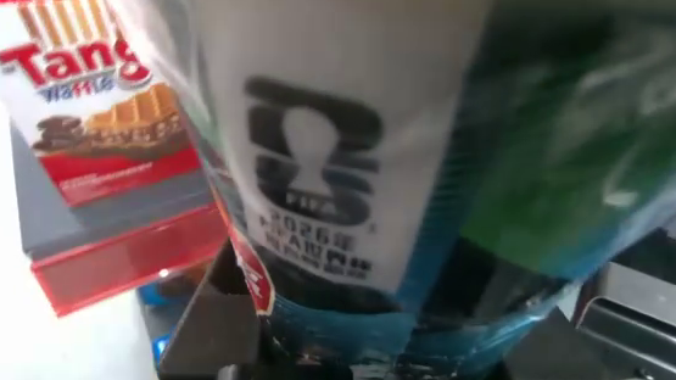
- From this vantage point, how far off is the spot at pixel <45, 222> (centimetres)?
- Around 23.7 cm
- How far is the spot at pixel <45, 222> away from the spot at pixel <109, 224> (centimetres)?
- Around 3.9 cm
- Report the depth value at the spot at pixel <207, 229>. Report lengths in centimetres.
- Around 26.4 cm
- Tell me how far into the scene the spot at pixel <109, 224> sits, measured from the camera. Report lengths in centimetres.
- Around 24.0 cm
